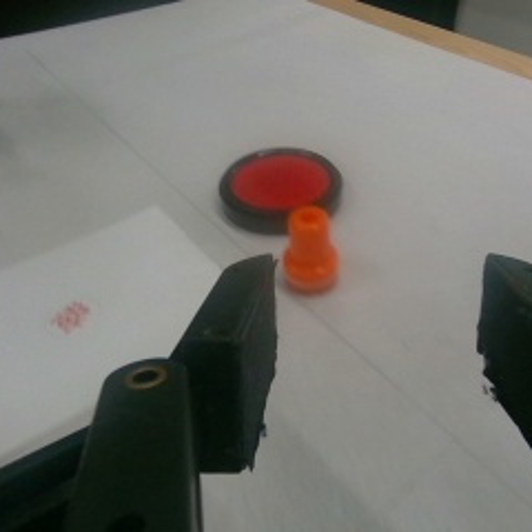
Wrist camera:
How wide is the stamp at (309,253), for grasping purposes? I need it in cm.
2.4 centimetres.
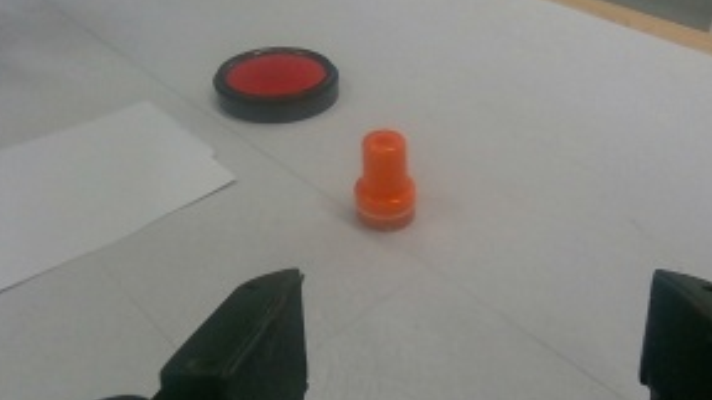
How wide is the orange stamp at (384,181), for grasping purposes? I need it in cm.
2.1 centimetres.
